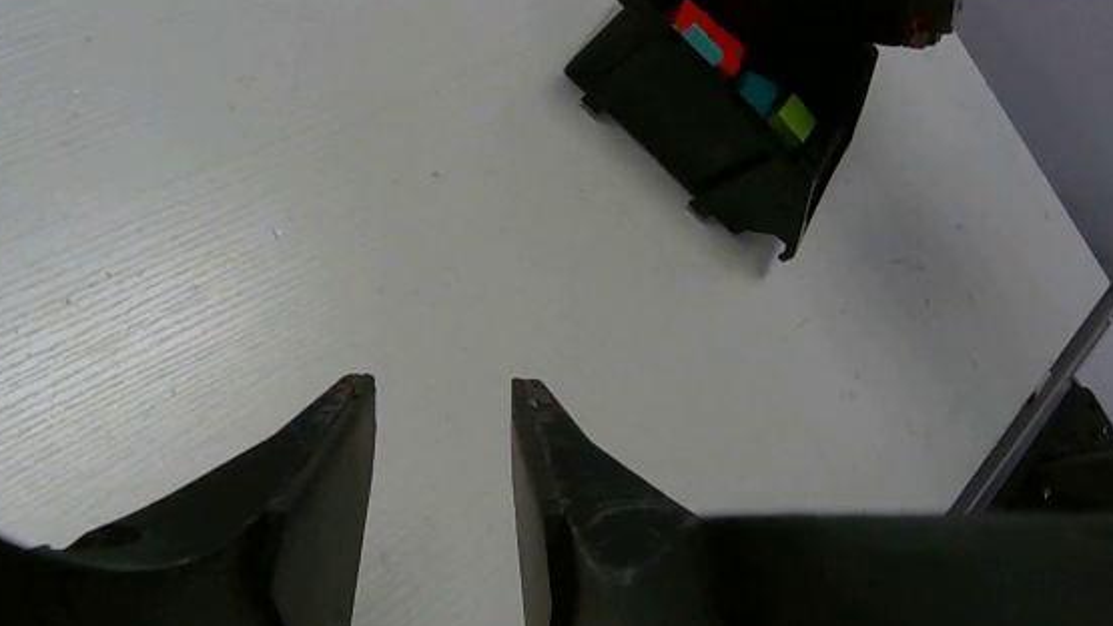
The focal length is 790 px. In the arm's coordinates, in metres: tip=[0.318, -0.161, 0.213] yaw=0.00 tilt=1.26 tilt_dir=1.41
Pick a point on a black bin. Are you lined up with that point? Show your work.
Black bin: pixel (640, 77)
Going straight down, the gripper lands at: (239, 493)
Error right in the image ≈ 0.180 m
Error up in the image ≈ 0.223 m
Image right, in the arm's axes = (cos(yaw), sin(yaw)) = (cos(0.00), sin(0.00)) = (1.000, 0.000)
Image up, in the arm's axes = (-sin(yaw), cos(yaw)) = (0.000, 1.000)
Move = error right × image right + error up × image up = 0.180 × (1.000, 0.000) + 0.223 × (0.000, 1.000) = (0.180, 0.223) m
New position = tip + move = (0.318, -0.161) + (0.180, 0.223) = (0.498, 0.062) m
Length of the move = √(0.180² + 0.223²) = 0.287 m
Lined up (within 0.02 m)? 0.287 ≥ 0.02, so no
